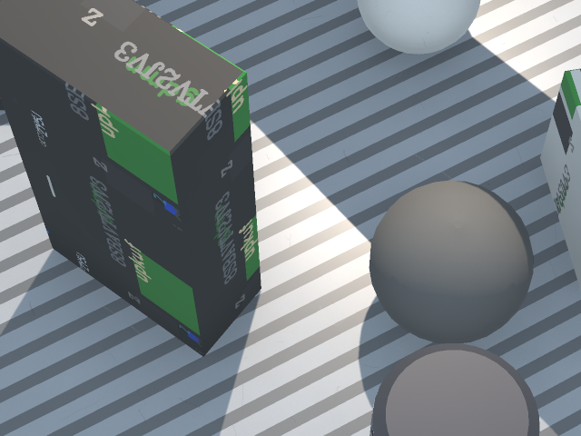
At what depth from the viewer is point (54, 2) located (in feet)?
1.609

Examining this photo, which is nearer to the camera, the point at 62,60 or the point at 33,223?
the point at 62,60

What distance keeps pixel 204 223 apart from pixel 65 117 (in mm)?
64

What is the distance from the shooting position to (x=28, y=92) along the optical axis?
504mm

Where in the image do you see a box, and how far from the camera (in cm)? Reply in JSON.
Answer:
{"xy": [136, 157], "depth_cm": 48.4}

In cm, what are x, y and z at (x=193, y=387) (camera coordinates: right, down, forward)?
(-4.0, 7.0, 60.7)

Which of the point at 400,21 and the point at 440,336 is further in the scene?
the point at 400,21

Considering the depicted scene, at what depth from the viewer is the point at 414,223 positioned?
1.873 feet

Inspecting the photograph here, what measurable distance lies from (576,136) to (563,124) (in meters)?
0.017

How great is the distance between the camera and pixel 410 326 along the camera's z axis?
0.583m

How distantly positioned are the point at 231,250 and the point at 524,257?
0.115 m

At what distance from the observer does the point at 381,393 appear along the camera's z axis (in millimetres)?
465

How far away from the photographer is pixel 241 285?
0.601m

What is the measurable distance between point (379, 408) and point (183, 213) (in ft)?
0.320

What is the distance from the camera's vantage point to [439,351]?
1.537 ft

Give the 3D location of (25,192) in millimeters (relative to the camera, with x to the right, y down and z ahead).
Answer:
(-118, -12, 650)

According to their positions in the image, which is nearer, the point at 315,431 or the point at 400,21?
the point at 315,431

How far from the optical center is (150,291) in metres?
0.590
